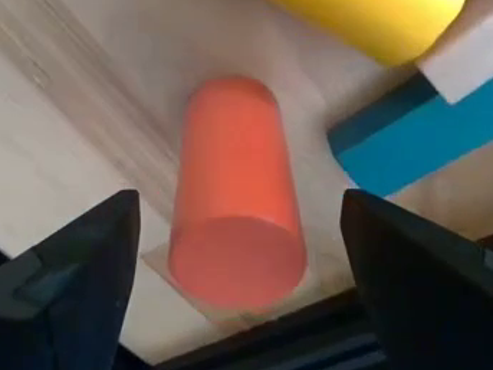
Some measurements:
[request] Packing a shelf left to right in the order shown in the photo, does the orange cylinder at x=235, y=196 go in before or after the blue bar at x=479, y=108?
[reply] before
[request] Calling sorted(objects, key=lambda o: o.y) on pixel coordinates with y pointing down, which is last, the blue bar at x=479, y=108 or the orange cylinder at x=235, y=196?
[reply] the orange cylinder
[request] Is the blue bar at x=479, y=108's pixel x-coordinate greater than half the image width?
[reply] yes
